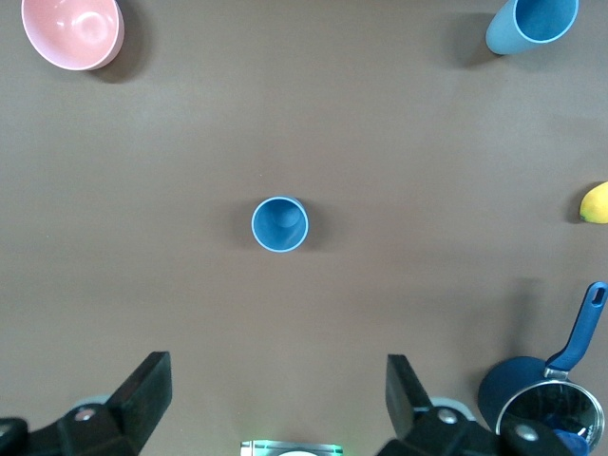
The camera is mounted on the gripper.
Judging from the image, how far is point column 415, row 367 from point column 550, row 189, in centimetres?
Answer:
38.2 cm
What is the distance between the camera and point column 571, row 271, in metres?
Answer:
0.624 m
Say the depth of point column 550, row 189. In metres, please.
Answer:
0.595 m
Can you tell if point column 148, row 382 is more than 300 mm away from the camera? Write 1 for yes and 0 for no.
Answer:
0
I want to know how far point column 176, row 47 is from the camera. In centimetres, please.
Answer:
56.2 cm
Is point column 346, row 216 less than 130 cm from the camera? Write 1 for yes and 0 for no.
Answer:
1
